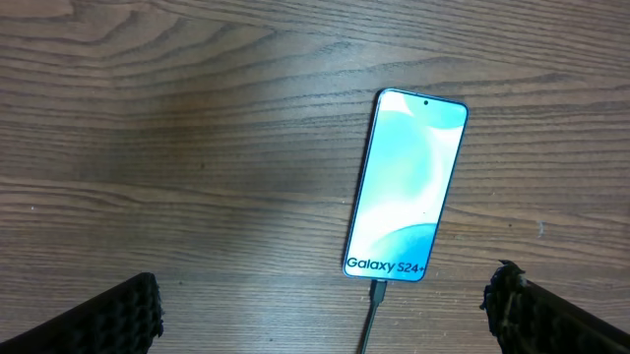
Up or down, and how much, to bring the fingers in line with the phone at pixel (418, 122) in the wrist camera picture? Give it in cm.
Up 0.2 centimetres.
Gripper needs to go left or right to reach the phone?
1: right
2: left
1
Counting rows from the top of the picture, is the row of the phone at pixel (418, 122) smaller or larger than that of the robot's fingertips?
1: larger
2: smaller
2
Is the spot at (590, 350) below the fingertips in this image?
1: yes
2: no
1
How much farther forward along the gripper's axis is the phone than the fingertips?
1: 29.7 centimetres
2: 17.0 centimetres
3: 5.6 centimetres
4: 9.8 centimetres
2
